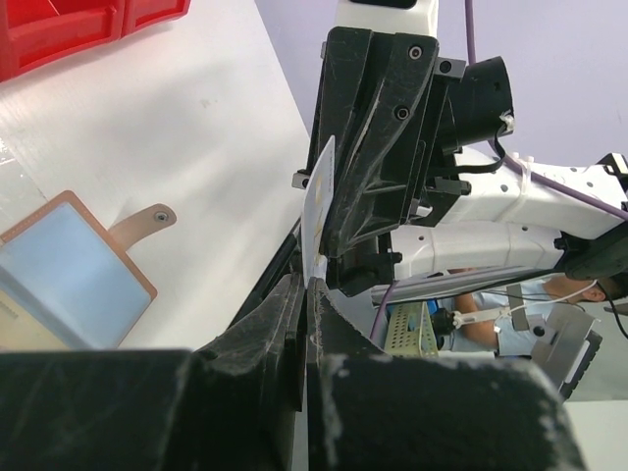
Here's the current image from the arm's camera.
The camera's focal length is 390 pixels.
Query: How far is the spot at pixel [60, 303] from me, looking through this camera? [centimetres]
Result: 24.4 centimetres.
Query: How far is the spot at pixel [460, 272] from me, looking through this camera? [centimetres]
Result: 75.1 centimetres.
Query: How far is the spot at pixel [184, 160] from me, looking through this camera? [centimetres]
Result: 39.0 centimetres.
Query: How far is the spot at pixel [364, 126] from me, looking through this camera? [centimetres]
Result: 18.5 centimetres.
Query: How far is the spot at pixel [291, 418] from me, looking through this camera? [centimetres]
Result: 9.2 centimetres.
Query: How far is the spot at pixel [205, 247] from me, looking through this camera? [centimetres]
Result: 39.1 centimetres.
